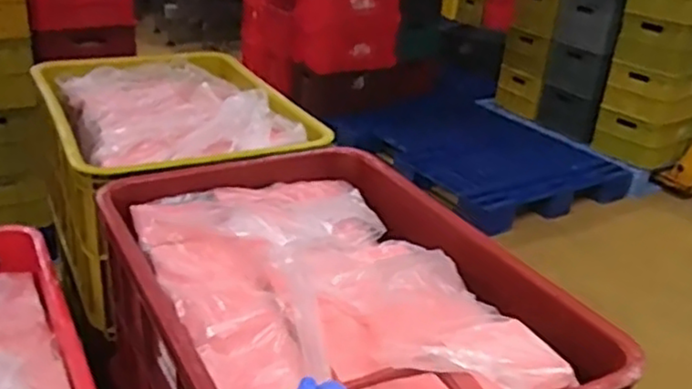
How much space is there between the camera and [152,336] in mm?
712

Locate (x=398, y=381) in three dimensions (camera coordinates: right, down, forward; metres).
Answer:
(0.046, 0.164, 0.617)

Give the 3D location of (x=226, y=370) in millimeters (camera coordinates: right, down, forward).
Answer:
(-102, 151, 600)

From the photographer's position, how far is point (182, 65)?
139.6 cm

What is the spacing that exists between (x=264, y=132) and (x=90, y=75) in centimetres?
41.3

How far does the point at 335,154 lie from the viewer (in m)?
0.977

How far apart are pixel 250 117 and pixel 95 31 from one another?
6.184 ft

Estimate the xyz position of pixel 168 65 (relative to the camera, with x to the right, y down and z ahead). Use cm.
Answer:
(-34.9, -25.4, 138.6)

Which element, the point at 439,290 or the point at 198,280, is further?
the point at 198,280

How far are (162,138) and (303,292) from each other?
0.429 metres

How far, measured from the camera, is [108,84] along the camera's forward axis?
1254 mm

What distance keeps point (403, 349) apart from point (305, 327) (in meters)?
0.084

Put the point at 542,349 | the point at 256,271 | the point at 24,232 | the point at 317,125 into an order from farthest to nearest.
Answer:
the point at 24,232 > the point at 317,125 > the point at 256,271 > the point at 542,349

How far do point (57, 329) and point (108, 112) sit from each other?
1.107ft

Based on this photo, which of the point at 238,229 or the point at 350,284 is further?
the point at 238,229

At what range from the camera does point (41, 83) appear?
47.29 inches

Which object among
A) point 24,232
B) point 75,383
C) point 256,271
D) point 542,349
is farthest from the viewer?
point 24,232

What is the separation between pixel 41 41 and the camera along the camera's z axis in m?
2.553

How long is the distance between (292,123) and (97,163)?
30.8cm

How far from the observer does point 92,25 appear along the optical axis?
8.883 ft

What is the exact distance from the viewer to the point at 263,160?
37.77 inches

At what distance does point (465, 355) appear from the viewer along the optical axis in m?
0.539
